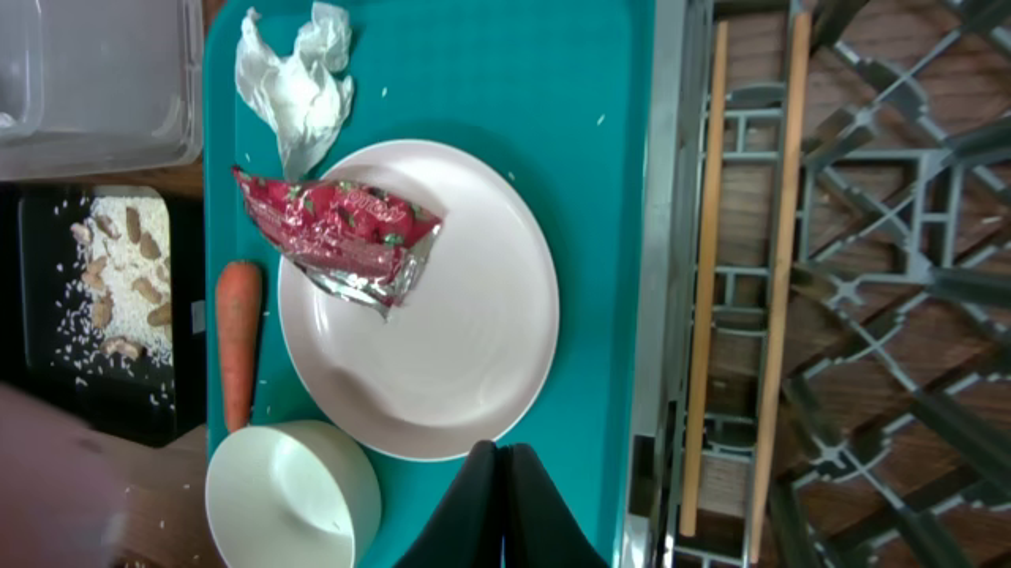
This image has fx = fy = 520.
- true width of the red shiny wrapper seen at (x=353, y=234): 0.06 m.
